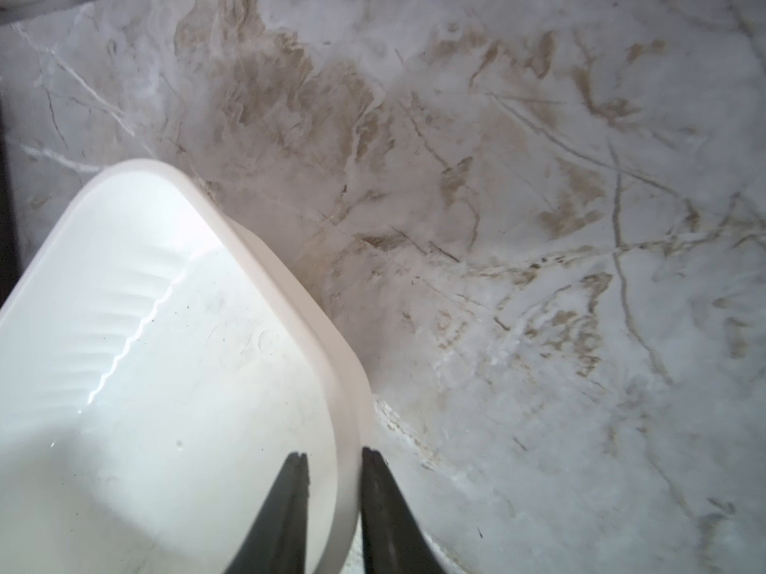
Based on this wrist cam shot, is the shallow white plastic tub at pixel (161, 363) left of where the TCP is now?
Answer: yes
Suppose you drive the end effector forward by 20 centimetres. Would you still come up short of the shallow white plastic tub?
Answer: no
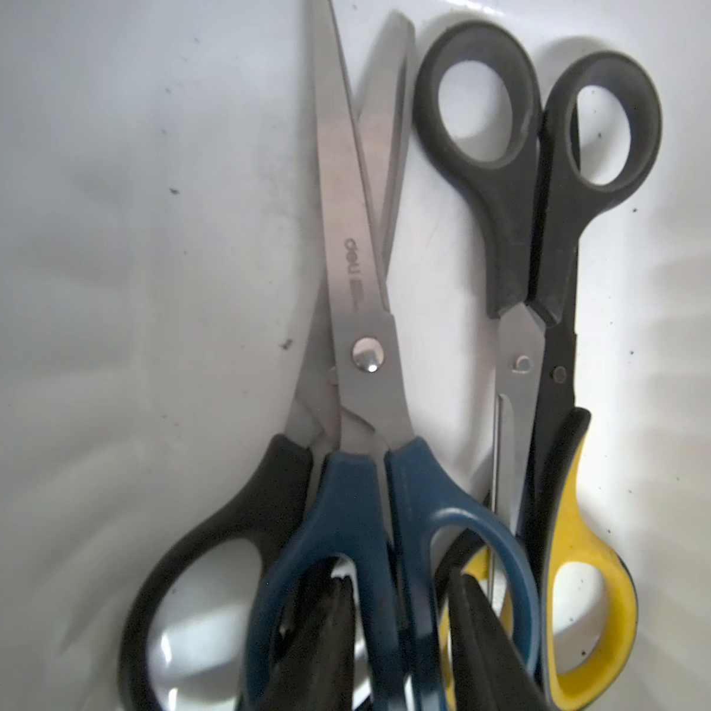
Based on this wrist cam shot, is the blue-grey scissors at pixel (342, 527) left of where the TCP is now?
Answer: yes
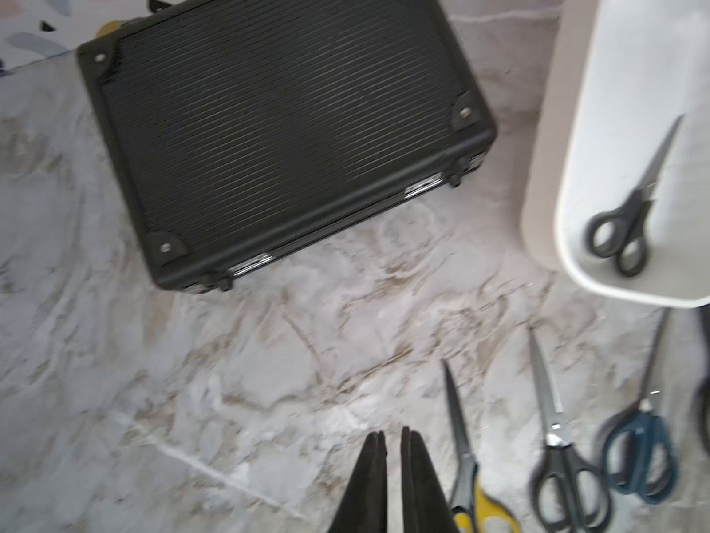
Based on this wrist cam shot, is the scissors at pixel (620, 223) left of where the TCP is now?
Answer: no
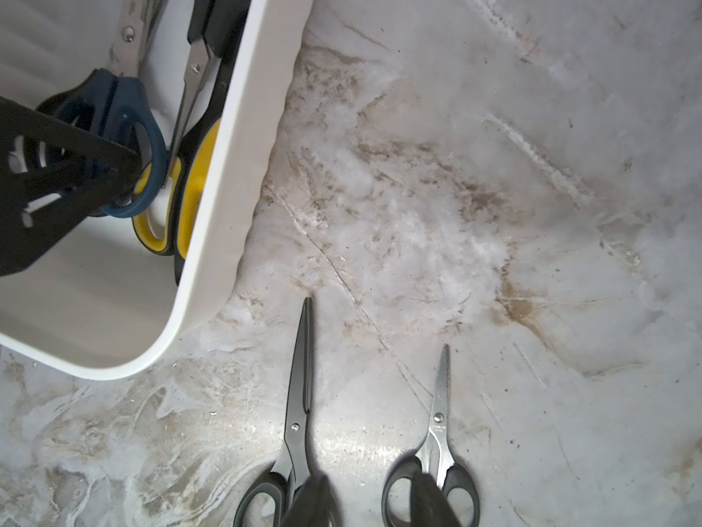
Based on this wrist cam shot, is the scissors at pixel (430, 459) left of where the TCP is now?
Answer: no
